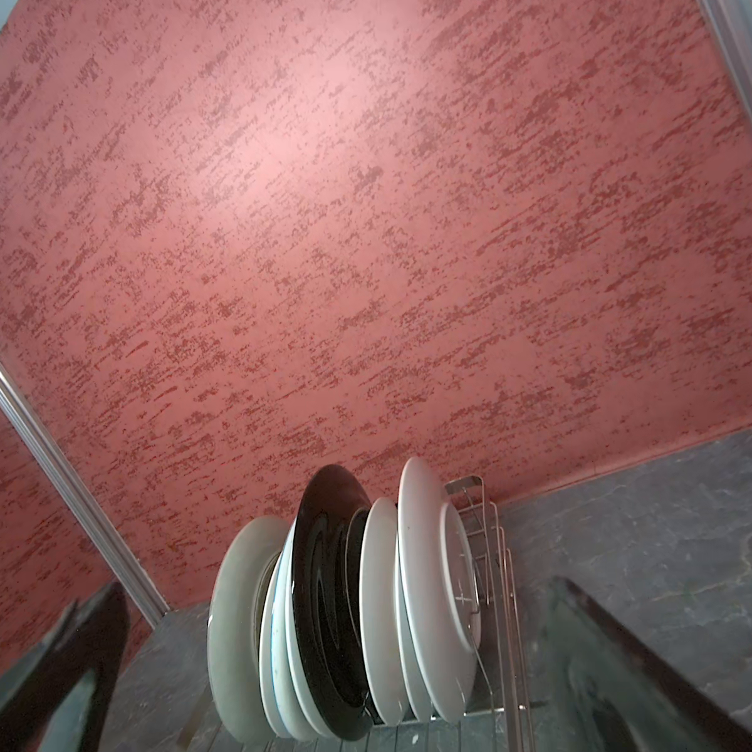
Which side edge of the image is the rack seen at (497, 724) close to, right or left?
right
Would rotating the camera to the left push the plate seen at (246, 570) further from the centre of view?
no
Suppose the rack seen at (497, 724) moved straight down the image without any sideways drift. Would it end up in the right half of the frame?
yes
